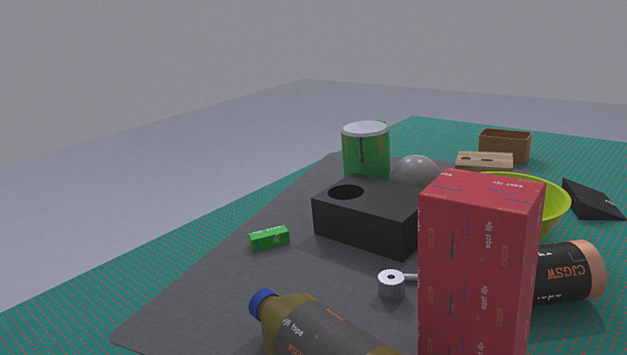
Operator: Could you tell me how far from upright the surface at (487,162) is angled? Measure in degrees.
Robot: approx. 88 degrees
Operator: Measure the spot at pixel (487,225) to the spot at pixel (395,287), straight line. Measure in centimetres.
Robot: approx. 18.1 cm
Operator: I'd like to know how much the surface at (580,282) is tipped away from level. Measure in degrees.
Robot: approx. 75 degrees
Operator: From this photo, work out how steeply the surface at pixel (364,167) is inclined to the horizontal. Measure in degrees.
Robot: approx. 90 degrees
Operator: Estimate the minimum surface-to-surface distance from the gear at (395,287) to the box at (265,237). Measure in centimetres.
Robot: approx. 15.5 cm
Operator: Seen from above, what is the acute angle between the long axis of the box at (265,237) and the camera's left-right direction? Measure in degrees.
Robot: approx. 19 degrees
